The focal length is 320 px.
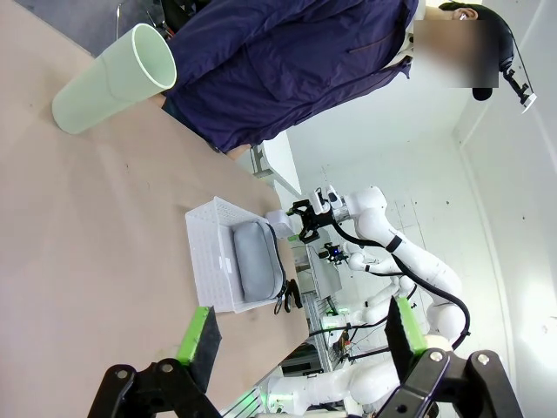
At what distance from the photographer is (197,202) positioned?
2.137 feet

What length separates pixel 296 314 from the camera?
108.5 centimetres

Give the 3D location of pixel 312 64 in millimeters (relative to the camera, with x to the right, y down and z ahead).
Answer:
(72, -322, 628)

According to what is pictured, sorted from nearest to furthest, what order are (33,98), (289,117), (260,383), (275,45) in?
1. (33,98)
2. (275,45)
3. (289,117)
4. (260,383)

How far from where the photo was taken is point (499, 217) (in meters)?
2.713

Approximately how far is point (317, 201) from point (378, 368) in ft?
1.891

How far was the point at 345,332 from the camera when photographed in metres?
2.188

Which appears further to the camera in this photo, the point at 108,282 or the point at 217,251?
the point at 217,251

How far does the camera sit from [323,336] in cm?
188.1

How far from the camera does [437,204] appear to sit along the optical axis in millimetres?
3294

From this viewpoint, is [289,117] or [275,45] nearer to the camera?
[275,45]

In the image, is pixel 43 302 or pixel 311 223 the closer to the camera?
pixel 43 302

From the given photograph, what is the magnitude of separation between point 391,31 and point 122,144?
0.605 m

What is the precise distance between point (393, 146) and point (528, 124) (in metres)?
1.744

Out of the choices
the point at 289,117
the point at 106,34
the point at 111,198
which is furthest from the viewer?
the point at 106,34

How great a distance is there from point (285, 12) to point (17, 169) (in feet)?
1.693

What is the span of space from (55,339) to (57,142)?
0.239 metres

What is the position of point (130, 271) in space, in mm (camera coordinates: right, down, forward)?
(-210, 81, 408)

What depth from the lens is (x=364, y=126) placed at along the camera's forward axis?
304.5 cm

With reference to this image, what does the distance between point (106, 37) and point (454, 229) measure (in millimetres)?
3681

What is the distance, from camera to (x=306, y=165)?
366.3 cm

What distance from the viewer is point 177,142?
62.9 cm

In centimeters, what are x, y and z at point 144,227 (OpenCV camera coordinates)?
(-21.1, 2.2, 46.5)
